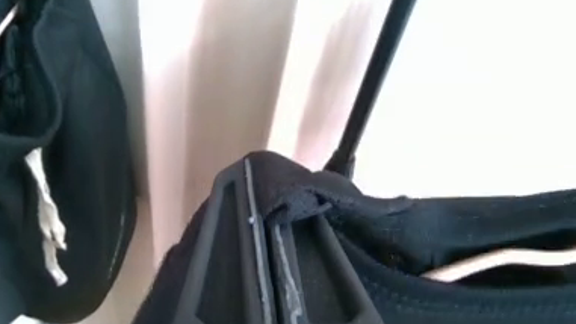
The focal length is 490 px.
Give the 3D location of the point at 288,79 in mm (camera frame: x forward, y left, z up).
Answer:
(720, 3, 117)

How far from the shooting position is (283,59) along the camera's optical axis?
27.77 inches

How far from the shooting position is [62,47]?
389 millimetres

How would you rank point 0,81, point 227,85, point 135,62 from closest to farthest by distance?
point 0,81 → point 135,62 → point 227,85

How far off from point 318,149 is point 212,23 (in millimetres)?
327

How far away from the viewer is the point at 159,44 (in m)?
0.571

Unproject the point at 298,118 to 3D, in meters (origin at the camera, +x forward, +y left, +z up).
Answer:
(0.758, -0.012, 0.064)

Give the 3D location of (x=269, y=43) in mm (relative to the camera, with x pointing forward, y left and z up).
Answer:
(687, 28, 161)

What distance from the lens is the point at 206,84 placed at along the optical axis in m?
0.643

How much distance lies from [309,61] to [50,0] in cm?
40.5

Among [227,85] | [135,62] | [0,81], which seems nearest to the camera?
[0,81]

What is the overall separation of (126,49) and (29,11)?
0.174m

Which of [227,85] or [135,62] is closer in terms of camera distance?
[135,62]

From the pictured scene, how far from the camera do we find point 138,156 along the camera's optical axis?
0.637 m

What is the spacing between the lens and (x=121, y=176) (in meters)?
0.575

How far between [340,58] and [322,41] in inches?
1.92

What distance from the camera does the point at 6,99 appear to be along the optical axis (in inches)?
13.16

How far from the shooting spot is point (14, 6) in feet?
1.138

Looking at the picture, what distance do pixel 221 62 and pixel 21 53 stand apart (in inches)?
12.75

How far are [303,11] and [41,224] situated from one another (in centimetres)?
43.1

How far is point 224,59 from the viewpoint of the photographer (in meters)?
0.646

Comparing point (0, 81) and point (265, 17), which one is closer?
point (0, 81)
